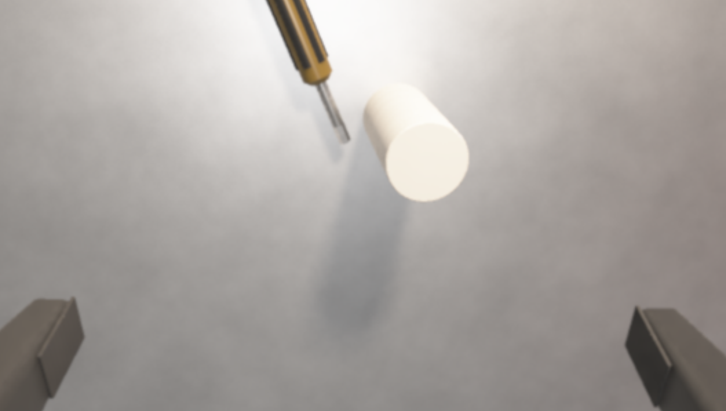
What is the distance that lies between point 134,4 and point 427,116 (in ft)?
0.504

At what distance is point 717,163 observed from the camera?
0.400m

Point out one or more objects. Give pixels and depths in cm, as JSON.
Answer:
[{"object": "screwdriver", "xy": [299, 32], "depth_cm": 32.7}, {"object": "cylinder", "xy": [415, 144], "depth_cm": 28.9}]

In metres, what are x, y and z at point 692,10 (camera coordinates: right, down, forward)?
(0.174, -0.103, 0.365)

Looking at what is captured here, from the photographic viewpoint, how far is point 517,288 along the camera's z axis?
1.360ft

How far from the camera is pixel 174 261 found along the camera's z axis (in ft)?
1.248

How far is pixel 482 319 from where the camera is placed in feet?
1.376

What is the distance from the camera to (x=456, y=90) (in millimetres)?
365

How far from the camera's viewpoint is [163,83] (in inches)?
13.56

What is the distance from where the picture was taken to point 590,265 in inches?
16.33

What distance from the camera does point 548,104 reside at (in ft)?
1.227

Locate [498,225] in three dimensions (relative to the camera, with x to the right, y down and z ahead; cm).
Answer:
(7.8, 1.2, 39.7)
